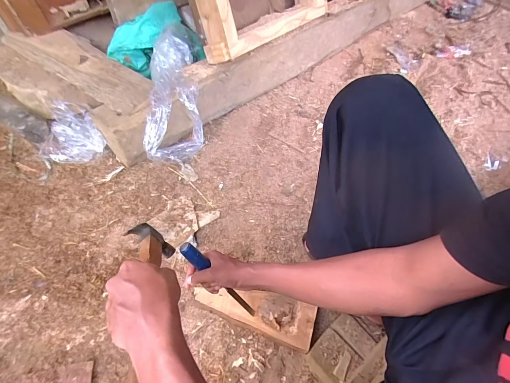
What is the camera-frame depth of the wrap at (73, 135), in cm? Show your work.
Edge pixels: (40, 146), (105, 146)
Actual size across the view ≈ 19.8 cm
Size in the image = 105 − 40 = 65 px
Focal length ≈ 290 px
Depth = focal length × actual size ÷ size in the image = 290 × 19.8 ÷ 65 = 88.3 cm
